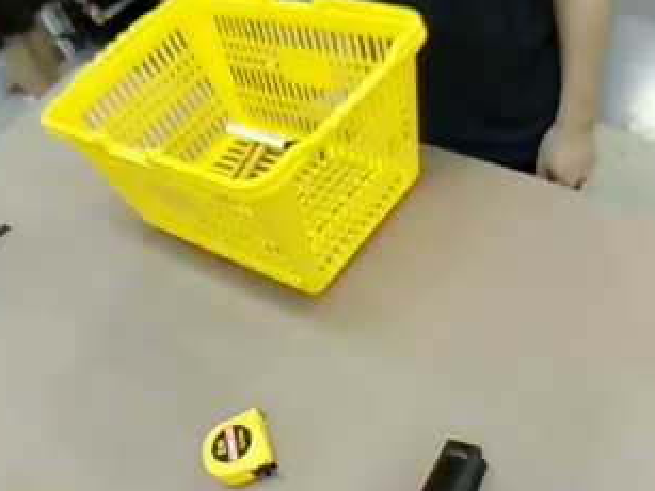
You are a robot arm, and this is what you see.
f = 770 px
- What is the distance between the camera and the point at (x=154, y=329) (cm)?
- 79.8 centimetres.
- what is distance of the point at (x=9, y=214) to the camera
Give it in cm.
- 103.7 centimetres.
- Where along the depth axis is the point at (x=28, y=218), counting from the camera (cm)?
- 101.1 centimetres.
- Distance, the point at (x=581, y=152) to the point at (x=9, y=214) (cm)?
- 79.5 centimetres.
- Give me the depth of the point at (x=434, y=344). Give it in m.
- 0.688 metres.
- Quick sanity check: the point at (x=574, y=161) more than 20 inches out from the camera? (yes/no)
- Yes.
